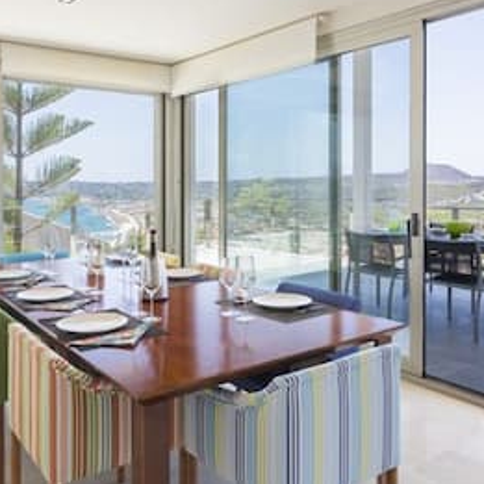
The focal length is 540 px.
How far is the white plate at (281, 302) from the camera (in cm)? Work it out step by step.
Edges: (251, 301), (313, 301)
Real span ≈ 25.8 cm
Span in the image = 313 - 251 = 62 px
Distance from the camera = focal length · real span / span in the image = 540 · 25.8 / 62 = 224.7 cm
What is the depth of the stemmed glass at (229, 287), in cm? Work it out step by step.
Edges: (227, 259), (228, 310)
Real span ≈ 21.9 cm
Span in the image = √((228 - 227)² + (310 - 259)²) = 51 px
Distance from the camera = focal length · real span / span in the image = 540 · 21.9 / 51 = 231.9 cm
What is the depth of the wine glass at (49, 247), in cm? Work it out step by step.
Edges: (47, 226), (50, 267)
Real span ≈ 25.5 cm
Span in the image = √((50 - 47)² + (267 - 226)²) = 41 px
Distance from the camera = focal length · real span / span in the image = 540 · 25.5 / 41 = 335.9 cm
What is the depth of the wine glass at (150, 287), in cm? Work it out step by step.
Edges: (152, 257), (151, 318)
Real span ≈ 26.3 cm
Span in the image = √((152 - 151)² + (318 - 257)²) = 61 px
Distance from the camera = focal length · real span / span in the image = 540 · 26.3 / 61 = 232.8 cm
